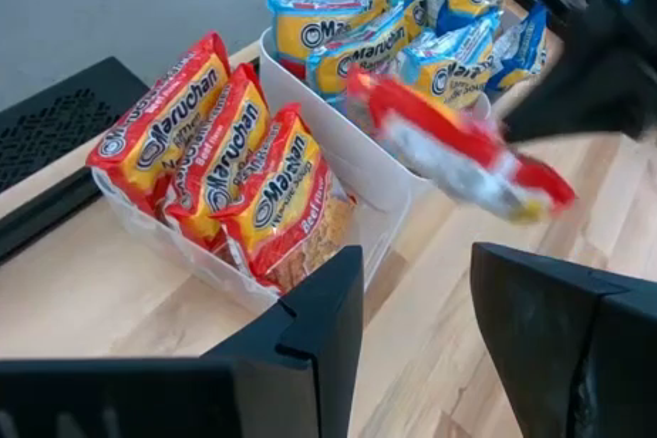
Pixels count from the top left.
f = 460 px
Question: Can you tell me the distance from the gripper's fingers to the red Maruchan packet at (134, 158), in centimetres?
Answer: 23.2 cm.

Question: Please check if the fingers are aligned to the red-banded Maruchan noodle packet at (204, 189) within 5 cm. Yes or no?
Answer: No.

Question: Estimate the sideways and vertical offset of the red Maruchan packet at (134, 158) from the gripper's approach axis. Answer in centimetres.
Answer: 15.6 cm left, then 2.3 cm down.

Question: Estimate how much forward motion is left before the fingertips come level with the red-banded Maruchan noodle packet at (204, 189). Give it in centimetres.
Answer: 17.9 cm.

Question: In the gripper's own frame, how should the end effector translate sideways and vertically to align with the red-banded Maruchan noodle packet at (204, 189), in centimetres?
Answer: 12.0 cm left, then 4.7 cm down.

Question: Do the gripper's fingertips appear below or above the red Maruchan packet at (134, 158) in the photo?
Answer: Below.

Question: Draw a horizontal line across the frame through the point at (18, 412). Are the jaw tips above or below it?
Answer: Above.

